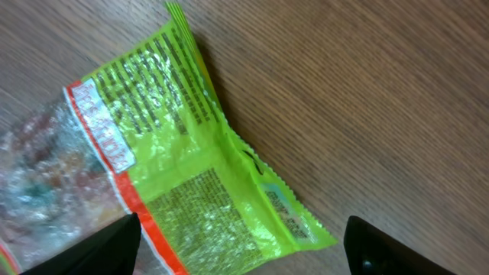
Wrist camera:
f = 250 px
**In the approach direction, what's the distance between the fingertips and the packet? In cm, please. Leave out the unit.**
3.8

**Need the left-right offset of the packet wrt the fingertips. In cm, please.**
left: 5.5

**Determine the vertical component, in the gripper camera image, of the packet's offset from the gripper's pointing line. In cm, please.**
up: 1.4

